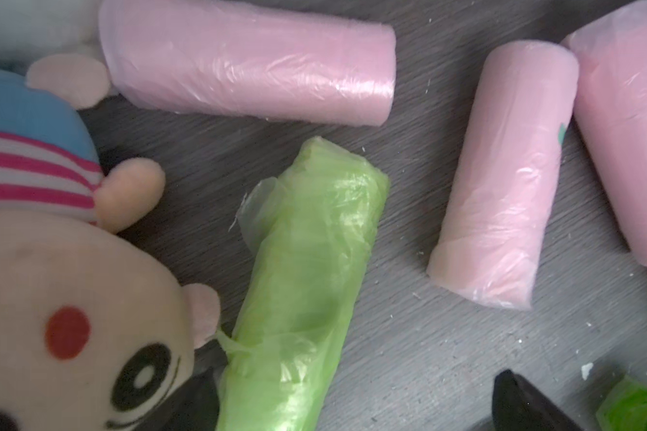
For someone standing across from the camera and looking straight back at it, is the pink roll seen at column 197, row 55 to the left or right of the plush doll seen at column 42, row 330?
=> left
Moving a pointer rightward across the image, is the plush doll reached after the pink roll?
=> no
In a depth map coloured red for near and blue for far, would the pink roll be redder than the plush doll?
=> no
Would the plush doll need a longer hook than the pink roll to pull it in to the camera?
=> no
